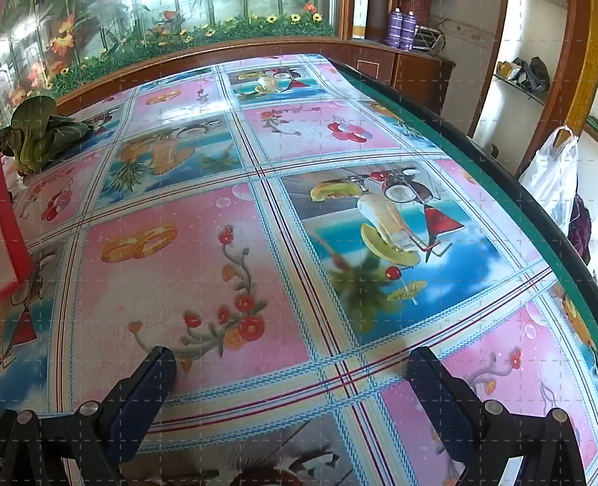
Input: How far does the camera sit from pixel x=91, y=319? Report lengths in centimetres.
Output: 11.3 cm
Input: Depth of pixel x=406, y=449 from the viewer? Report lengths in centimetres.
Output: 8.1 cm
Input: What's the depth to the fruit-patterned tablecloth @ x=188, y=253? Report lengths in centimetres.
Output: 14.5 cm
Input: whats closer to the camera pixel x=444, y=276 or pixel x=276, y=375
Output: Pixel x=276, y=375
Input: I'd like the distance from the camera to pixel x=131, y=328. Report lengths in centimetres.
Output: 11.3 cm
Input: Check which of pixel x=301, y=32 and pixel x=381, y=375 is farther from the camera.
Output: Pixel x=301, y=32
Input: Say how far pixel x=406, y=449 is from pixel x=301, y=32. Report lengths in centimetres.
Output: 135.4 cm
